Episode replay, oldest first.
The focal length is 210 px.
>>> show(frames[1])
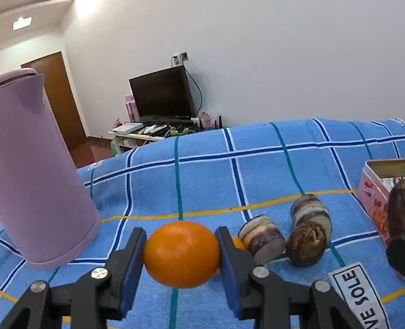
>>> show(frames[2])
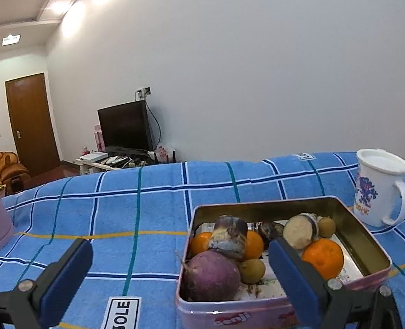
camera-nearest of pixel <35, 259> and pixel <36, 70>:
Pixel <35, 259>.
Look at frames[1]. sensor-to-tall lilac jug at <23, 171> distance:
15.9cm.
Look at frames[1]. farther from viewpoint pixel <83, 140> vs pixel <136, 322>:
Pixel <83, 140>.
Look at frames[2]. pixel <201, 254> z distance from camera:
17.6cm.
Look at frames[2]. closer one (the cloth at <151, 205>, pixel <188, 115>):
The cloth at <151, 205>.
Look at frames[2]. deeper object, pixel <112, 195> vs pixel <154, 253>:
Pixel <112, 195>.
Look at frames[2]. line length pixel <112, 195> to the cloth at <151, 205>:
7.4cm.
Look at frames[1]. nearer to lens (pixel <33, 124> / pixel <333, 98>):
Pixel <33, 124>.
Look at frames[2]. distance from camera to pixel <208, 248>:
18.6cm.
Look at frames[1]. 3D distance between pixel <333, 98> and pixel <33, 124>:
137.9cm.
